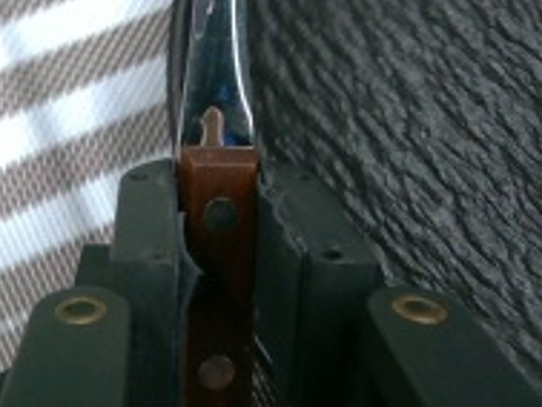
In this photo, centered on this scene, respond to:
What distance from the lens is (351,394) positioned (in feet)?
0.262

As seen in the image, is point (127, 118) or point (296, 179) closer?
point (296, 179)

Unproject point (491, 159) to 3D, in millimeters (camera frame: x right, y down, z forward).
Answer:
(57, -12, 175)

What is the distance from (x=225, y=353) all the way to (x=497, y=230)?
101mm

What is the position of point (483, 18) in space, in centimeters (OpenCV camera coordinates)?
(5.6, -5.1, 17.9)

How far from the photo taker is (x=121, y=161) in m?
0.151

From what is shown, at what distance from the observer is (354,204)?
15.7 cm

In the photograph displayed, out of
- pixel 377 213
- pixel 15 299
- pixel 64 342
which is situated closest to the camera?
pixel 64 342

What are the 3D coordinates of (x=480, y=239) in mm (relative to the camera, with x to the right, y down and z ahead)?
(52, 9, 170)

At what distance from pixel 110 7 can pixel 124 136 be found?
0.111 feet

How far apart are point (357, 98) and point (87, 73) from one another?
6.8 cm

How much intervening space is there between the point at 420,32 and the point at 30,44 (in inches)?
3.99

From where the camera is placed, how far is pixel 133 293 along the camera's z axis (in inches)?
3.00

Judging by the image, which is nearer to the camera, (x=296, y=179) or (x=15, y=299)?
(x=296, y=179)

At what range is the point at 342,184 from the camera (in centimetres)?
15.7

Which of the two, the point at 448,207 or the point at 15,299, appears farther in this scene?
the point at 448,207

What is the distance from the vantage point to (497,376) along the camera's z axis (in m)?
0.066

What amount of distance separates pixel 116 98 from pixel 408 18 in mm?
80

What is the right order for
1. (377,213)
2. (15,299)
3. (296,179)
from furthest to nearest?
(377,213), (15,299), (296,179)

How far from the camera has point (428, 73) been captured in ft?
0.563

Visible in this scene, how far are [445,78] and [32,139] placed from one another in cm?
10.8

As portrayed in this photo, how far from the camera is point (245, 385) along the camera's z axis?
97 mm

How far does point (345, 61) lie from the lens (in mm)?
161
